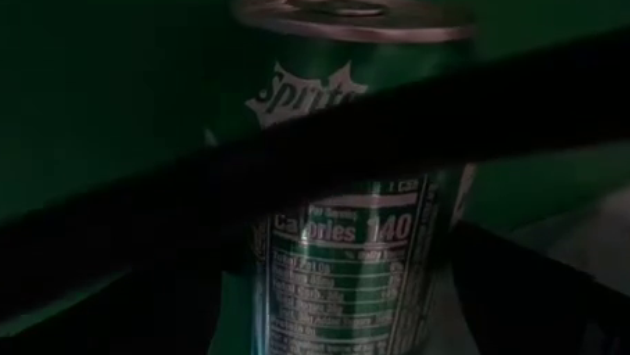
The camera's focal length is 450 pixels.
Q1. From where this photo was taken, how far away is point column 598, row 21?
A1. 166 millimeters

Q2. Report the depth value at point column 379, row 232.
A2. 86 millimeters

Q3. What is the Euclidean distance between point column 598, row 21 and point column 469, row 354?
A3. 127 millimeters

